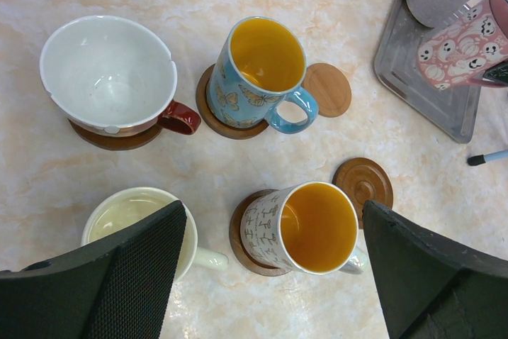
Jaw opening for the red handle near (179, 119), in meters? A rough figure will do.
0.04 meters.
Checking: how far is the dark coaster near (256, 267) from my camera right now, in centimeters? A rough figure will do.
37 centimeters.
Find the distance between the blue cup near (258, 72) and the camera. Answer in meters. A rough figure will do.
0.37 meters.
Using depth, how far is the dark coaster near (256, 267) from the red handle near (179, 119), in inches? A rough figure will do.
8 inches.
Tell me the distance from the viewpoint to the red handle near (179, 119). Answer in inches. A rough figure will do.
12 inches.
